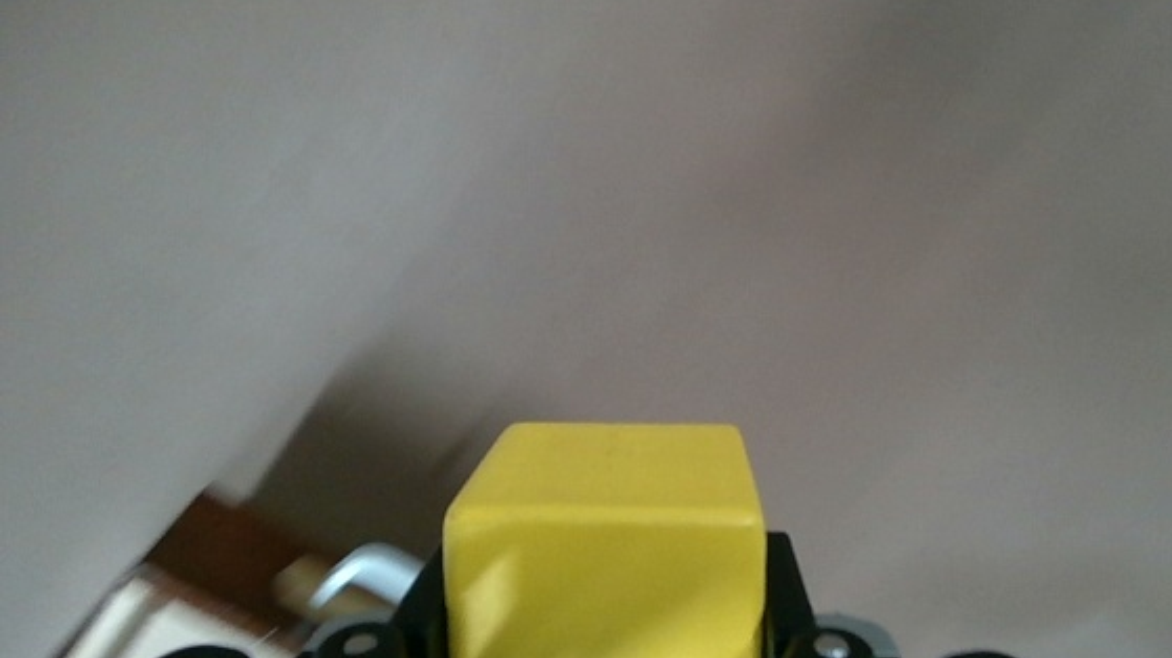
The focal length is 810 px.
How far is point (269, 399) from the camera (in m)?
0.53
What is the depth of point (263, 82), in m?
0.47
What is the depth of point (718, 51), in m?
0.49
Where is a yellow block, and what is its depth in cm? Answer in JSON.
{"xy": [602, 545], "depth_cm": 12.2}
